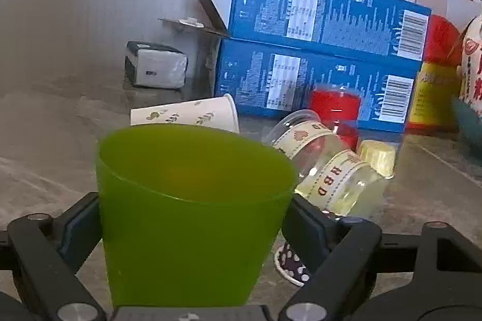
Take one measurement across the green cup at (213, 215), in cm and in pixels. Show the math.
Physical size ≈ 5.6 cm
Endpoints: (100, 214), (283, 217)
Apparent size = √((283 − 100)² + (217 − 214)²) = 183 px
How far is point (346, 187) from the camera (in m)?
0.222
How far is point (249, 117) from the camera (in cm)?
52.7
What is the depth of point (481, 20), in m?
0.455
